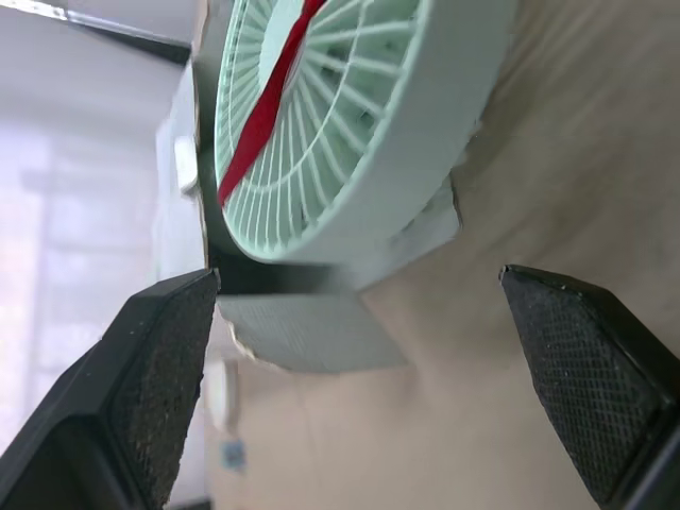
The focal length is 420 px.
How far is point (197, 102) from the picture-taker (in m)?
0.22

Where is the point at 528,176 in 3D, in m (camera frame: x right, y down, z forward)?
(0.063, -0.025, 0.139)

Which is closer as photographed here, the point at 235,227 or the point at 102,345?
the point at 102,345

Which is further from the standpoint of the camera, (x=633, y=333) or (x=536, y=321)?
(x=536, y=321)

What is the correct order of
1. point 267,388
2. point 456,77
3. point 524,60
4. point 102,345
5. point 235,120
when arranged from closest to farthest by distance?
point 102,345 → point 456,77 → point 524,60 → point 235,120 → point 267,388

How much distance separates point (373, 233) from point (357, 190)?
0.02m

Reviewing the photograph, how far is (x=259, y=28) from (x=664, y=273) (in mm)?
163

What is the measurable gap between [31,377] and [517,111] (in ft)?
2.73

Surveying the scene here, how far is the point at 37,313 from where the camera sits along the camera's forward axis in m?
0.74

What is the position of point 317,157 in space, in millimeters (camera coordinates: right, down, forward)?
(-6, -26, 113)

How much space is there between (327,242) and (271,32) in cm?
9.5

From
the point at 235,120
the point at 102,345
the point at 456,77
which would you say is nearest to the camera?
the point at 102,345

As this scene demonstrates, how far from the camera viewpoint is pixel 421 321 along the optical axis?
0.19 m

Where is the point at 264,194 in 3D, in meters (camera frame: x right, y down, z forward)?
(-0.026, -0.020, 0.142)

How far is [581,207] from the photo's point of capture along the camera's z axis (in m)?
0.12

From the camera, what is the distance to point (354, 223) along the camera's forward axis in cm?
10.8

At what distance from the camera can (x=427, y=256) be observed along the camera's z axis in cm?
18.5

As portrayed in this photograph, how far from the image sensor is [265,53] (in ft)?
0.53

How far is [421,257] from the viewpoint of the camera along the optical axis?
18.8 cm

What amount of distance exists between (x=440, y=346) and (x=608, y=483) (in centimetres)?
11.0

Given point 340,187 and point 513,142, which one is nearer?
point 340,187

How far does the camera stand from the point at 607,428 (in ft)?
0.21

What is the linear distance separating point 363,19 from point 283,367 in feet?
0.42
